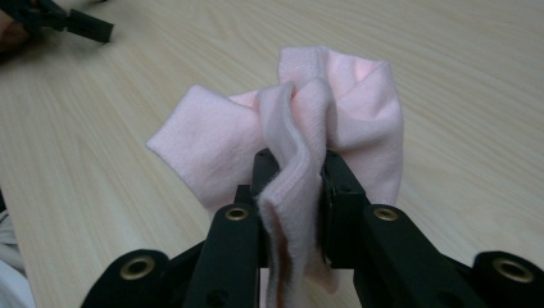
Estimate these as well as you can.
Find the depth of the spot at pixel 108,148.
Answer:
Looks like 23.6 cm.
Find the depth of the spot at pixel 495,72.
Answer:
Looks like 23.9 cm.
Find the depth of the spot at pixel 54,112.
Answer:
Looks like 26.4 cm.
